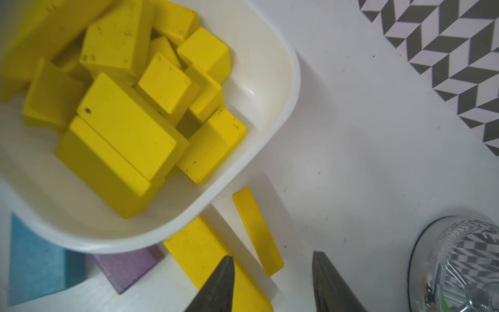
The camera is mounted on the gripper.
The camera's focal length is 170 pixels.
[INFO] the long flat yellow bar at (199, 248) ↔ the thin yellow strip at (256, 229) distance (cm): 4.6
[INFO] the thin yellow strip at (256, 229) width (cm): 1.6
[INFO] lens-to-thin yellow strip at (256, 229) distance (cm): 13.9
